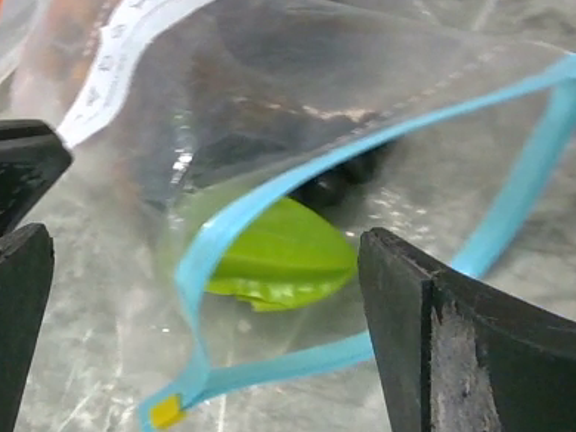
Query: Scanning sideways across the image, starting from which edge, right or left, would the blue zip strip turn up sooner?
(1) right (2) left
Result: 1
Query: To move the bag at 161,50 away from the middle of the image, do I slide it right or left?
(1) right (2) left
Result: 2
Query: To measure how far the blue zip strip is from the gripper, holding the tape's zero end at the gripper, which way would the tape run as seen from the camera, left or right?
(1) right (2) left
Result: 1
